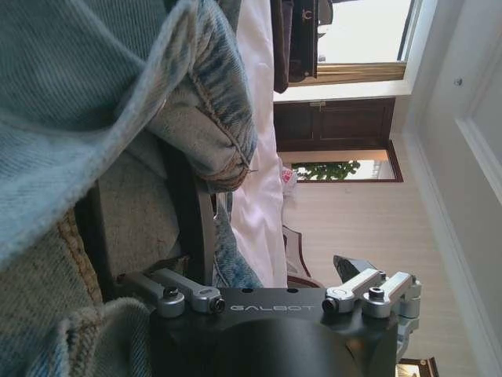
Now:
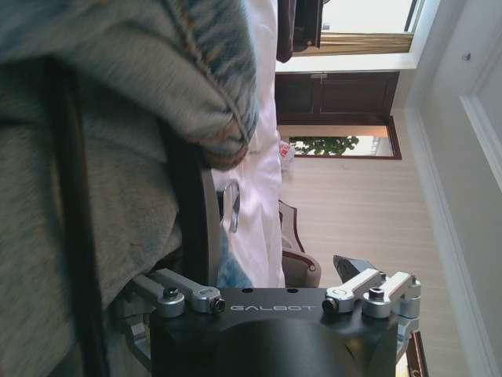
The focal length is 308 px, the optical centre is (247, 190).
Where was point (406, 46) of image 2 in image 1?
[400, 74]
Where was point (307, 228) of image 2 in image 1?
[312, 253]
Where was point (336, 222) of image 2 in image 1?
[341, 246]
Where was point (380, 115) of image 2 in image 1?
[379, 139]
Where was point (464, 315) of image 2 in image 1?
[479, 339]
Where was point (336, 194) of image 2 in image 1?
[340, 218]
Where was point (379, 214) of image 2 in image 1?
[384, 236]
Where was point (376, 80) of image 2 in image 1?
[374, 106]
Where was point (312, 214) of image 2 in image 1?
[317, 239]
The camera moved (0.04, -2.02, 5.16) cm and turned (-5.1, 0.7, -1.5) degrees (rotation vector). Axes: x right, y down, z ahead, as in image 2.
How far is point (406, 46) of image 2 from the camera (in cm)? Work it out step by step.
Same point in image 1: (400, 74)
Lens distortion: small
With the camera's turn undone = (400, 74) rotated by (5.1, -0.7, 1.5) degrees = (404, 47)
Disparity in x = 404 - 406 = -2 px, too small to triangulate
Depth ≈ 466.2 cm
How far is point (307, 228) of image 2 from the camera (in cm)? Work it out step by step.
Same point in image 1: (312, 253)
Lens distortion: small
With the camera's turn undone = (312, 253) rotated by (5.1, -0.7, 1.5) degrees = (306, 226)
Disparity in y = 226 - 228 = -2 px, too small to triangulate
Depth ≈ 389.3 cm
